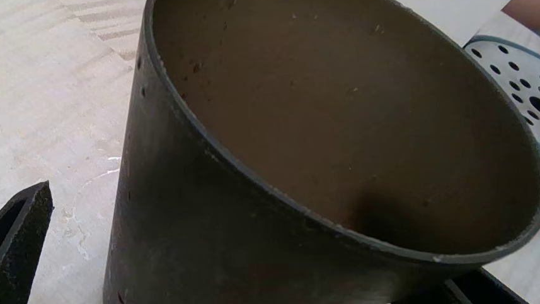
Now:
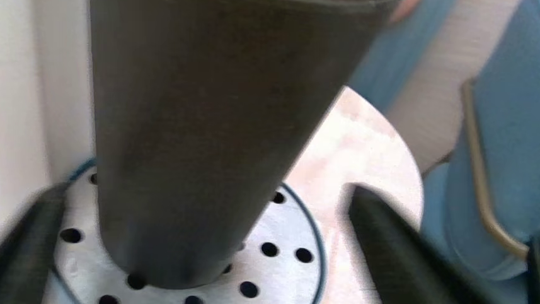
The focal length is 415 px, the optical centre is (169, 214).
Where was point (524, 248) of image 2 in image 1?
out of view
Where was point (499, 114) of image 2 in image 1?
out of view
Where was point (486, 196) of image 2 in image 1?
out of view
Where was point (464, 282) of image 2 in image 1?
on the gripper
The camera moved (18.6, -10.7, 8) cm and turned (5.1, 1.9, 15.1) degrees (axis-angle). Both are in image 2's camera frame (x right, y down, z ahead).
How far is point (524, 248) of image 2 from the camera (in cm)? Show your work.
In image 1: out of view, so can't triangulate
Depth by eye ~ 53.4 cm
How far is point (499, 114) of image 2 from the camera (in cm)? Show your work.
In image 1: out of view, so can't triangulate
Depth by eye ~ 65.1 cm
